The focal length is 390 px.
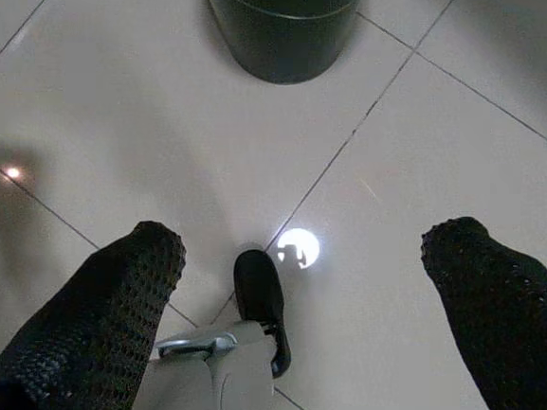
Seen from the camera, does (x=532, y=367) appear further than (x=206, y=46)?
No

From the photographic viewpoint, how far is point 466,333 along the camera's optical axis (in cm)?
8.2

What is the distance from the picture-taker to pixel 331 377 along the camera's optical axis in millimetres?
594

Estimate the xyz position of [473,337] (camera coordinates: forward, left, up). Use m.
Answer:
(0.080, -0.042, -0.028)

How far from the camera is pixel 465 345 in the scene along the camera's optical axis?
0.083 m

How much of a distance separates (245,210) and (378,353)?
1.007ft

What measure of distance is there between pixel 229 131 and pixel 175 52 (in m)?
0.166

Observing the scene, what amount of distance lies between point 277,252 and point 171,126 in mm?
272

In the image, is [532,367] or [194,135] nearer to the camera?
[532,367]

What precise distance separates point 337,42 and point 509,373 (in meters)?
0.539

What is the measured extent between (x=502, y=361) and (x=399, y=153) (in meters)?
0.590

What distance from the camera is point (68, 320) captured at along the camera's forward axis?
0.205 feet

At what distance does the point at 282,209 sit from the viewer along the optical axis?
0.623 metres

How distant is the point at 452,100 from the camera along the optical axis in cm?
63.4

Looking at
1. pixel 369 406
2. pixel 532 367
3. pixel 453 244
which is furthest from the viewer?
pixel 369 406

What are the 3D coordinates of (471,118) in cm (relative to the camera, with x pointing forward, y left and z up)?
(63.0, -32.8, 14.3)

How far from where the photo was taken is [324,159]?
62.9 cm

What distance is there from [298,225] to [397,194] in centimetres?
16.9

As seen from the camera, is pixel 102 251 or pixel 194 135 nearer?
pixel 102 251

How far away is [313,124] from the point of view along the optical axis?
24.99 inches

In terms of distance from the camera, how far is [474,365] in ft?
0.262

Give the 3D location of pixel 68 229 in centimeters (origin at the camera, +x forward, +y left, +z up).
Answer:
(62.8, 33.4, -4.0)

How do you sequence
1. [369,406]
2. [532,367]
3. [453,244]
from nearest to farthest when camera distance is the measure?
[532,367]
[453,244]
[369,406]
